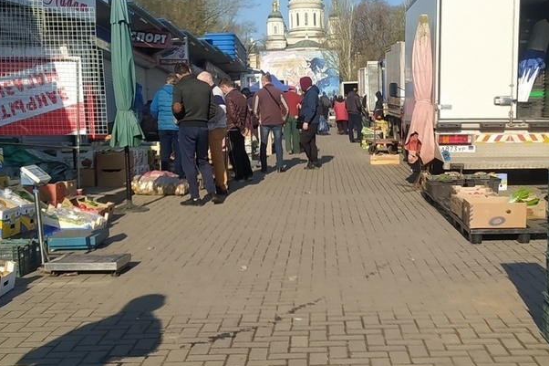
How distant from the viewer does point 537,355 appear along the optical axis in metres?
4.88

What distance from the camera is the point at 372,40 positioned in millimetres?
57926

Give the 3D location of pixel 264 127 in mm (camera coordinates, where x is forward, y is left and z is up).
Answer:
(16946, 195, 1277)

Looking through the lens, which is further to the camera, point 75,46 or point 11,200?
point 75,46

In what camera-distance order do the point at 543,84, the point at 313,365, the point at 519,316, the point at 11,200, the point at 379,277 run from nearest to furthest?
the point at 313,365 < the point at 519,316 < the point at 379,277 < the point at 11,200 < the point at 543,84

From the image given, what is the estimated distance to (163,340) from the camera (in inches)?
217

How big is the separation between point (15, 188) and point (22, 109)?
198 centimetres

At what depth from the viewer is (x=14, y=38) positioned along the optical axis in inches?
464

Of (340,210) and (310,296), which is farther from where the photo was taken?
(340,210)

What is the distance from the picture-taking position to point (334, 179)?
1618 cm

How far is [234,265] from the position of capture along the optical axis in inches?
315

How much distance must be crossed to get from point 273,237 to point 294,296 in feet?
9.58

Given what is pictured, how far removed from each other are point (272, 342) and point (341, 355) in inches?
23.3

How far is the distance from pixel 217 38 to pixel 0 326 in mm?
24378

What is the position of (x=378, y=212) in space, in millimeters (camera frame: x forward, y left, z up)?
(11469, -1663, -463)

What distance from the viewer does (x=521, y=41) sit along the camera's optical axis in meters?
13.0

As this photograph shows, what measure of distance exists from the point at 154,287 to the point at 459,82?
20.2 ft

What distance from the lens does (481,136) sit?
36.9 ft

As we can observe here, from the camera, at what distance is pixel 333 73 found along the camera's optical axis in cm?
5279

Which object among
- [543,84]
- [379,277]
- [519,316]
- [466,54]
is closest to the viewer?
[519,316]

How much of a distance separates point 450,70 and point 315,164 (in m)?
7.94

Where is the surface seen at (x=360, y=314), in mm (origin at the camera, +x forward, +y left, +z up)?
(5995, -718, -1091)

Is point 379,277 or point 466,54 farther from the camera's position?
point 466,54
